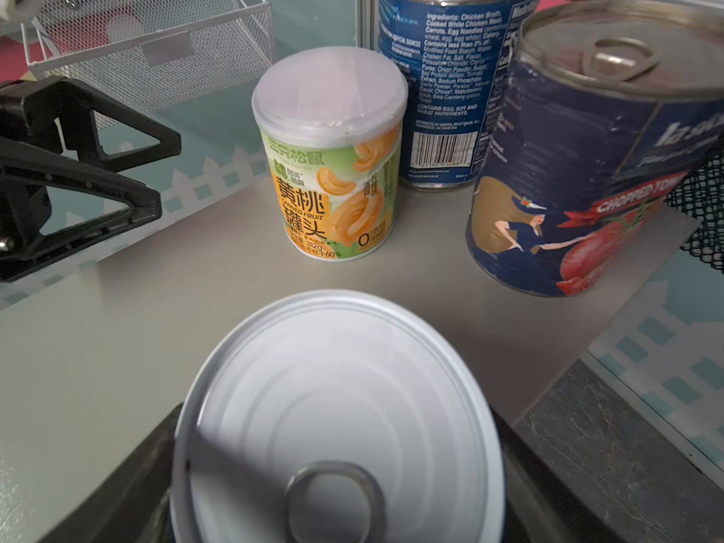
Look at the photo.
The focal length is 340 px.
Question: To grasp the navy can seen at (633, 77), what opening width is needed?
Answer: It's about 3.1 inches across.

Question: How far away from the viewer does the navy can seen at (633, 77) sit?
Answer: Somewhere near 4.2 inches.

